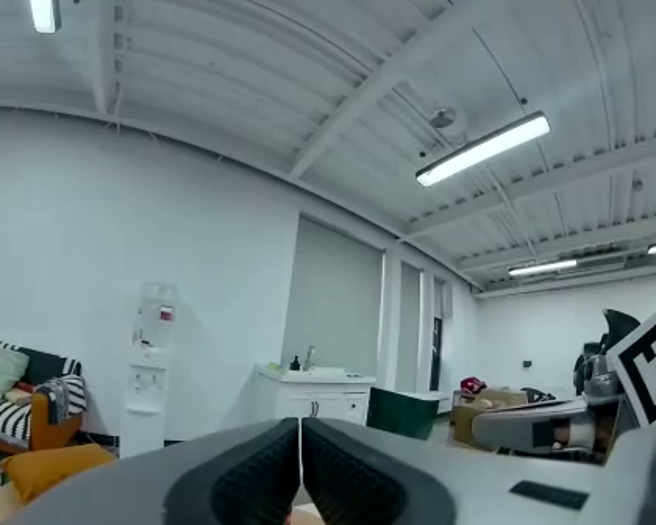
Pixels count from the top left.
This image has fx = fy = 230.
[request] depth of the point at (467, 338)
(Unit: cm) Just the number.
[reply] 437.2
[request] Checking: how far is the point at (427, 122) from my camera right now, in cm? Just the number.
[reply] 185.0
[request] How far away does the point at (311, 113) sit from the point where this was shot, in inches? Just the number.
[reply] 73.7
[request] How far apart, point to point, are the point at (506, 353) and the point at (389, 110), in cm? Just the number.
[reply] 483.7
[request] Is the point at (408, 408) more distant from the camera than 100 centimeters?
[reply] yes
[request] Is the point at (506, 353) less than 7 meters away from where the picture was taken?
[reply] yes
